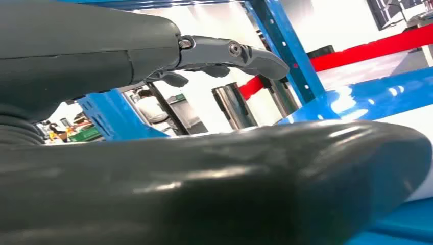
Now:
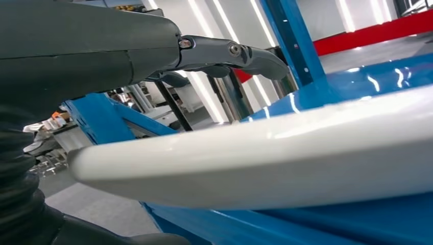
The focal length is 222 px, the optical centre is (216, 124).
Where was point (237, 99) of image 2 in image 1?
[243, 116]
